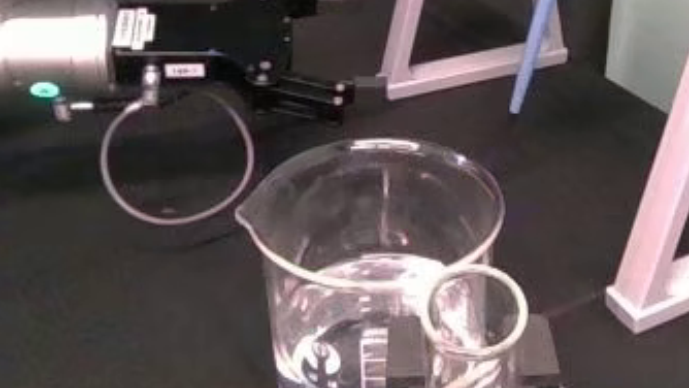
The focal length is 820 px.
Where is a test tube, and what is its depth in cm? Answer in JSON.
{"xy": [475, 312], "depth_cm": 15.0}
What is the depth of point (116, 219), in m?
0.491
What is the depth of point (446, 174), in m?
0.332
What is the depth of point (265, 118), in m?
0.590
